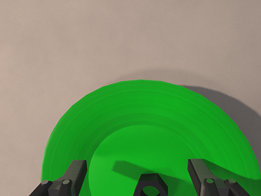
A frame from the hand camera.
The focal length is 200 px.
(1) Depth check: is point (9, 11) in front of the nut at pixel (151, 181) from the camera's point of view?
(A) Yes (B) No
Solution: B
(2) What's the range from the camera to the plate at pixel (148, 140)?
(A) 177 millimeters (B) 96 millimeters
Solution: A
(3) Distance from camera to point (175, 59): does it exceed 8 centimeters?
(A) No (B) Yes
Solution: B
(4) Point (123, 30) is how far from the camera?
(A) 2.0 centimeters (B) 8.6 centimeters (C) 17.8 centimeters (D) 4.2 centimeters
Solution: C
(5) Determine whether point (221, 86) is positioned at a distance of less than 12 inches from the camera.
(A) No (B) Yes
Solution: B
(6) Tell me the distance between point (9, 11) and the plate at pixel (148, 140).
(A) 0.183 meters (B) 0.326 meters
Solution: A
